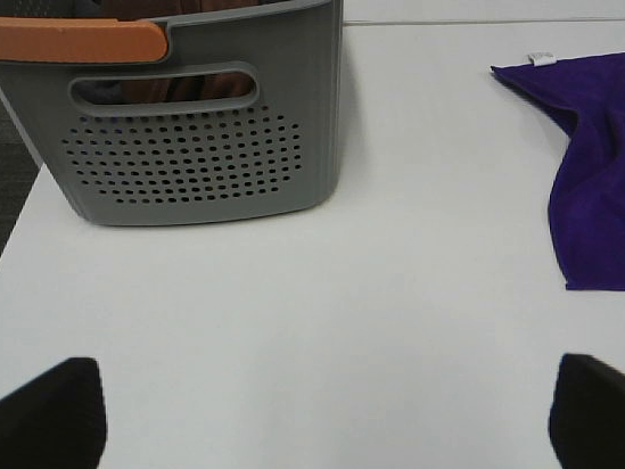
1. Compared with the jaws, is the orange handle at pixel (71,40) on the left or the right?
left
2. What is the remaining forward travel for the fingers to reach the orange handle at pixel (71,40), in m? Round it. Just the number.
0.25
